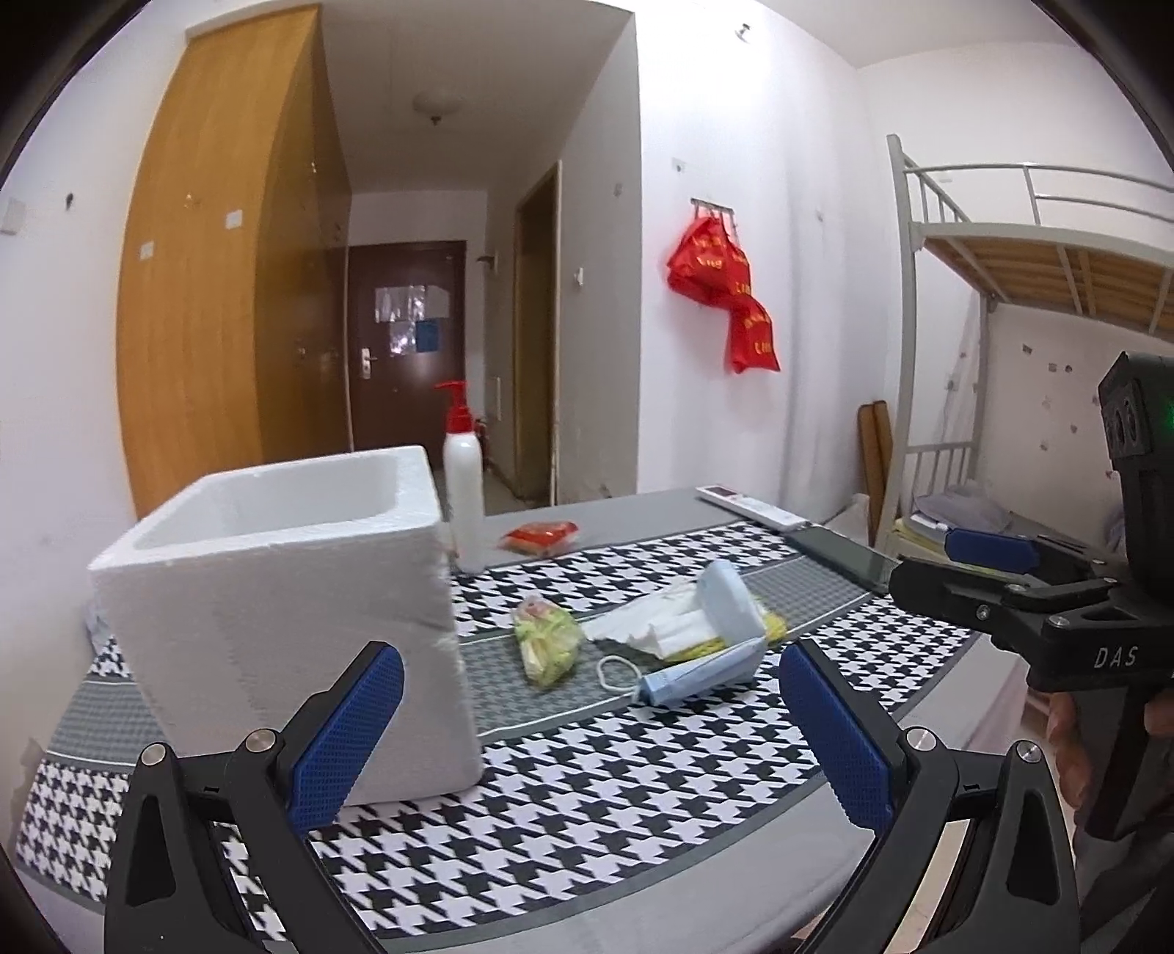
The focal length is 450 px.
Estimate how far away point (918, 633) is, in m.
0.34
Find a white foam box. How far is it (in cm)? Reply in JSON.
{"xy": [293, 587], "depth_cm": 14.6}
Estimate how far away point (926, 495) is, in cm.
140.5
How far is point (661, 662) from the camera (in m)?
0.33
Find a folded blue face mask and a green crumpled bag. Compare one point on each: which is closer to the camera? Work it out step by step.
Folded blue face mask: at (705, 666), depth ≈ 27.4 cm
Green crumpled bag: at (547, 643), depth ≈ 30.7 cm
Depths: 27.4 < 30.7
Closer to the camera: folded blue face mask
